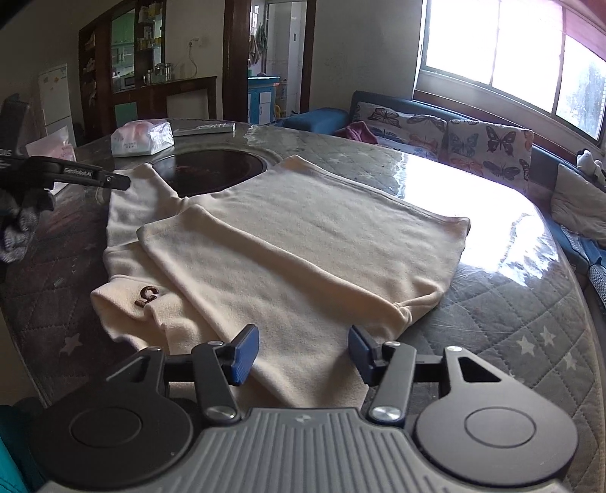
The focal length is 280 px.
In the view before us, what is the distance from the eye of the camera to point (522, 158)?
4.304 ft

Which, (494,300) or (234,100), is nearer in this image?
(494,300)

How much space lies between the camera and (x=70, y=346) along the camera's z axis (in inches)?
6.19

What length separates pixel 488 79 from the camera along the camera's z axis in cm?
176.0

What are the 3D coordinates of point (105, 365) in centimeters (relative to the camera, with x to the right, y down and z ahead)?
(-13.8, 7.1, 15.2)

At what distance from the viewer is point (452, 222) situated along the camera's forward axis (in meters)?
0.311

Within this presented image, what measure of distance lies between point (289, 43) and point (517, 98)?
318.5 centimetres

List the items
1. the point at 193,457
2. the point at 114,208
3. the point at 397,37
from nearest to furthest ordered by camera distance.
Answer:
the point at 193,457 < the point at 114,208 < the point at 397,37

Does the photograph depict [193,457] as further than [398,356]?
No

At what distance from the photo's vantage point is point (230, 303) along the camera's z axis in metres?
0.196

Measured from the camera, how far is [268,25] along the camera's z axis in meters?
2.964

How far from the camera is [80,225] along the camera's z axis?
284mm

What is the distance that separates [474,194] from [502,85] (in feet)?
8.202

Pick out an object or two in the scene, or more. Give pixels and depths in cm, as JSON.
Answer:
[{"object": "table", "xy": [511, 322], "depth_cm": 20.5}, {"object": "flat remote", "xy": [206, 128], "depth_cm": 61.3}, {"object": "cream garment", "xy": [303, 247], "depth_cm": 26.1}, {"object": "dark round inset", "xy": [212, 168], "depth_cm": 43.4}, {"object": "tissue pack", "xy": [141, 138], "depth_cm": 46.1}]

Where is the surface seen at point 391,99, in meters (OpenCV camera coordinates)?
(0.599, -1.115, 1.628)

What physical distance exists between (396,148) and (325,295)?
5.103 ft

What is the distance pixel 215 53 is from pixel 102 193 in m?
2.431

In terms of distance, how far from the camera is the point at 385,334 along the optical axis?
0.179 meters
